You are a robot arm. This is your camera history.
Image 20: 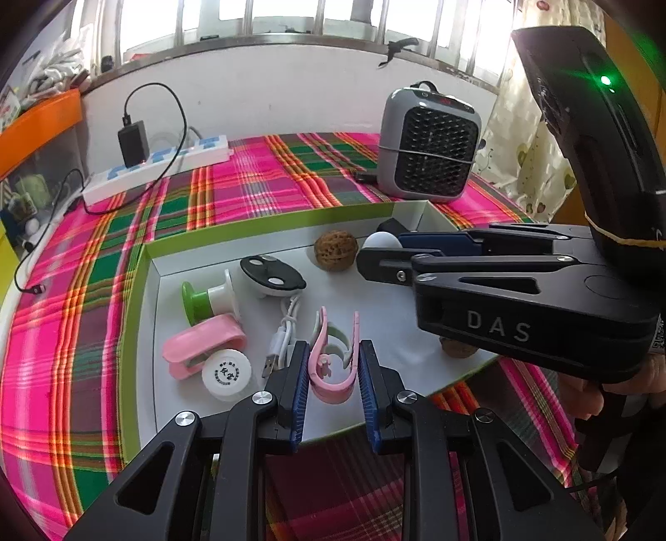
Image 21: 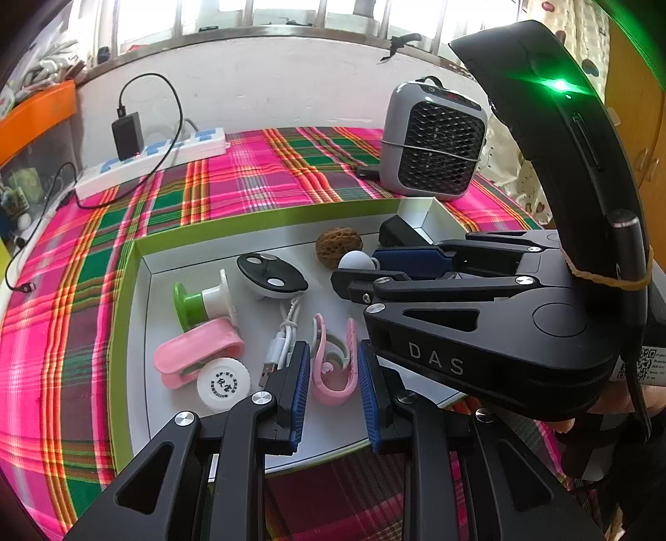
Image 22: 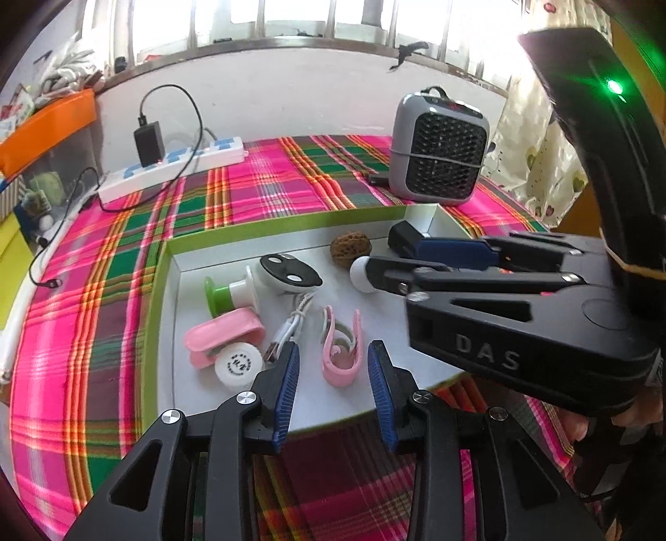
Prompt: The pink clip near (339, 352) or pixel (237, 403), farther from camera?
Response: pink clip near (339, 352)

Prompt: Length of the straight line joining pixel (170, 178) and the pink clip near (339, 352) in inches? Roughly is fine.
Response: 14

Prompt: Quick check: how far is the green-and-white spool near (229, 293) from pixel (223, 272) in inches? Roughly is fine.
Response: 2

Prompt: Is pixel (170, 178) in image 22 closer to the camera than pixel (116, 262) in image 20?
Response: no

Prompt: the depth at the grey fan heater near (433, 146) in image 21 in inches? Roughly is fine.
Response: 9

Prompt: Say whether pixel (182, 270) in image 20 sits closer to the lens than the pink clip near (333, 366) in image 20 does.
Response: no

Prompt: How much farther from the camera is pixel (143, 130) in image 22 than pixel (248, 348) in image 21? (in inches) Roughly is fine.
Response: 4

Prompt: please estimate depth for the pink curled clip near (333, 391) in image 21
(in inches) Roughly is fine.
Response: 4

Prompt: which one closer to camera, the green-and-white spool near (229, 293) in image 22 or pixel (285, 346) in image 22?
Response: pixel (285, 346) in image 22

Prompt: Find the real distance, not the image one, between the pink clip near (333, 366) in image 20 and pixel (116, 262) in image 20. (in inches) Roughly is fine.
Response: 9

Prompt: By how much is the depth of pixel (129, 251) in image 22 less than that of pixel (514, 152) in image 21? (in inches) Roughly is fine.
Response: 13

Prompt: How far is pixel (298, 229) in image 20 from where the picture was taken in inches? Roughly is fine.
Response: 8

